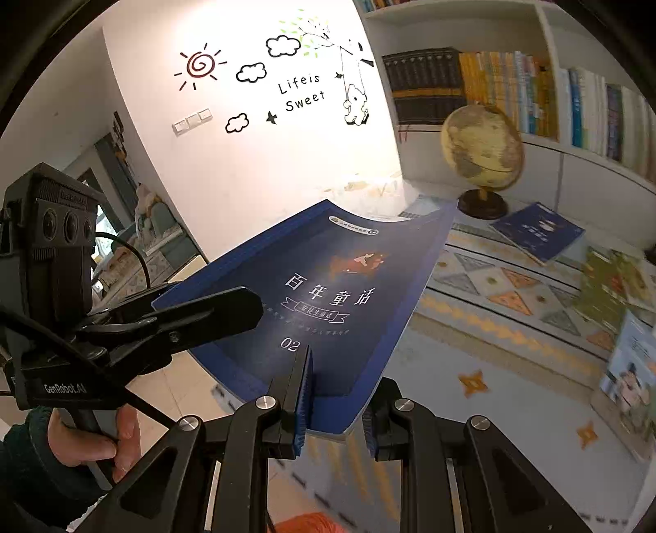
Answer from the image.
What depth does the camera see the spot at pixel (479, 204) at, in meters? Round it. About 0.51 m.
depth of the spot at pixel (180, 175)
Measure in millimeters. About 1160 mm.
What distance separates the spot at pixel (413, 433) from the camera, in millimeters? About 63 mm.
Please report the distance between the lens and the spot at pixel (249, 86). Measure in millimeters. About 1188 mm.
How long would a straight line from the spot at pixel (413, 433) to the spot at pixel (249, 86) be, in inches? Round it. About 73 in.
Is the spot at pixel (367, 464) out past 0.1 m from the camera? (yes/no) Yes.
